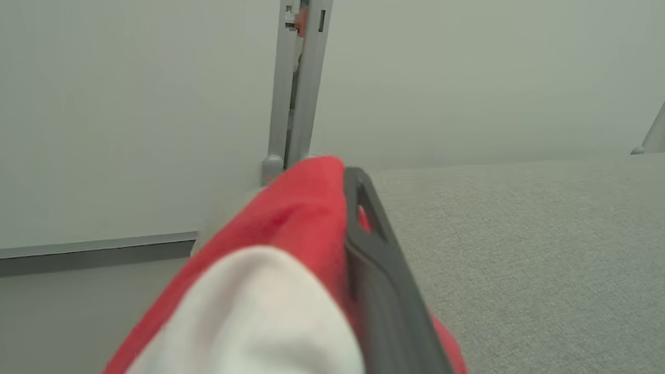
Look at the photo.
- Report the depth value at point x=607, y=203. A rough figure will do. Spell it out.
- Fifty-two centimetres
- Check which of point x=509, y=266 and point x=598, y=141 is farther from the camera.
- Point x=598, y=141
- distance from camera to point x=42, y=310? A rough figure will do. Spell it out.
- Sixty-seven centimetres
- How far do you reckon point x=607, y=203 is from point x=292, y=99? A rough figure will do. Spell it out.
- Forty-nine centimetres
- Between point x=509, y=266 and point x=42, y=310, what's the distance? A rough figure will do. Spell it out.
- Seventy centimetres
